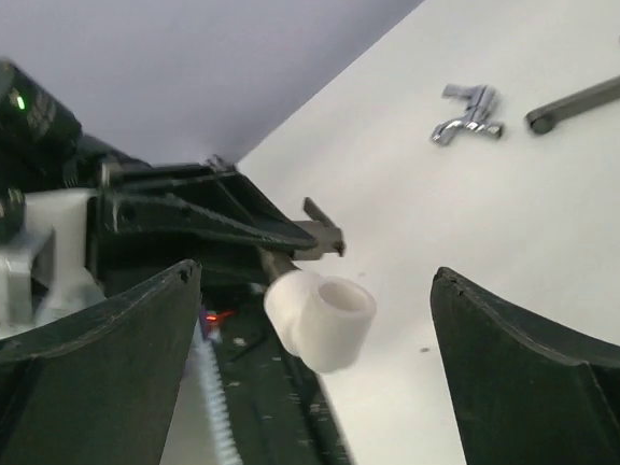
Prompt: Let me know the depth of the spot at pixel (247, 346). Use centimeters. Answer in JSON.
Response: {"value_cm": 56.0}

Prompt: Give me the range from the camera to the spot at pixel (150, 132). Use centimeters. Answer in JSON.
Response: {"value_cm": 74.9}

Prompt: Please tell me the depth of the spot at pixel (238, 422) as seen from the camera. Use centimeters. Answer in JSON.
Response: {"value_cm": 51.8}

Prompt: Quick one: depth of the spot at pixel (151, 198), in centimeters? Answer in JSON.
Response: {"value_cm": 23.9}

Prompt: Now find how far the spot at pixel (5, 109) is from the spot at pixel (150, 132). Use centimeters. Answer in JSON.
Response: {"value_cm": 53.5}

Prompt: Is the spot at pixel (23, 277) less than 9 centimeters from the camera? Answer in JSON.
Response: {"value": false}

